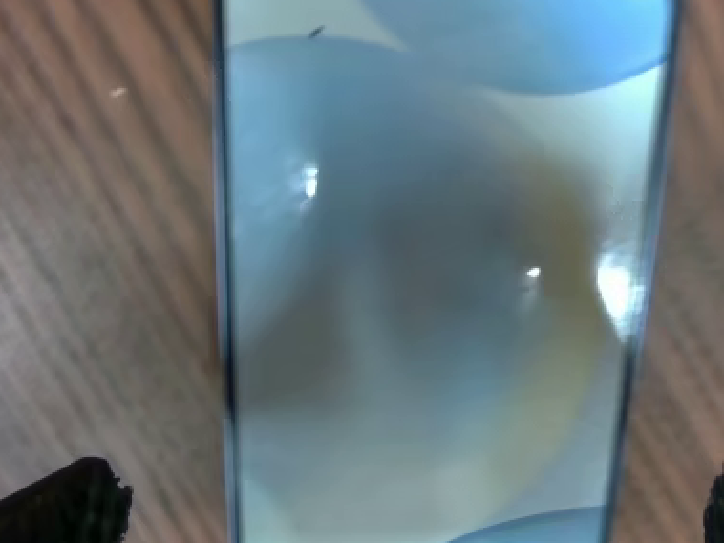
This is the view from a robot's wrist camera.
* **point (556, 161) range from camera (millimetres):** 103
* **point (232, 471) range from camera (millimetres):** 120
* **point (102, 347) range from camera (millimetres):** 123
* **point (442, 157) range from camera (millimetres):** 104
